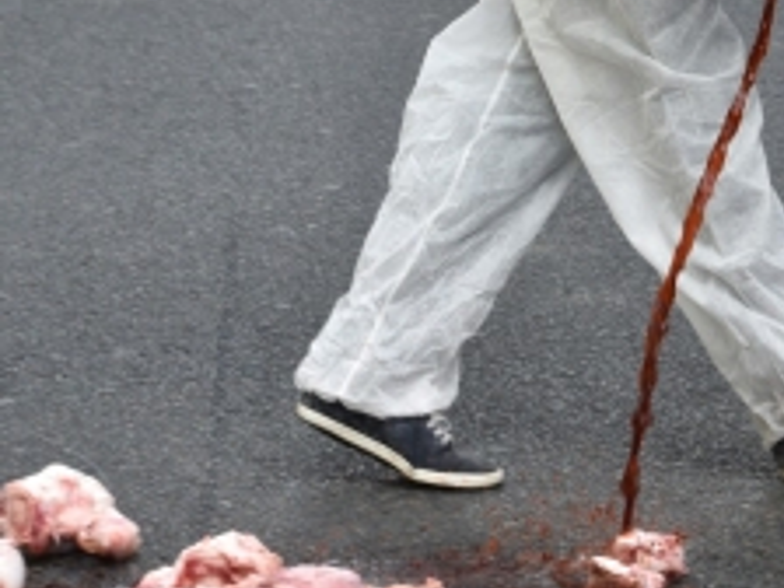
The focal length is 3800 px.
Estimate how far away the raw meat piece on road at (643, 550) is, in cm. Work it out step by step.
Edge pixels: (610, 548), (686, 558)
Real size ≈ 8.9 cm
Size in pixels = √((686 - 610)² + (558 - 548)²) = 77 px
Depth = focal length × real size / size in pixels = 3800 × 8.9 / 77 = 439.2 cm
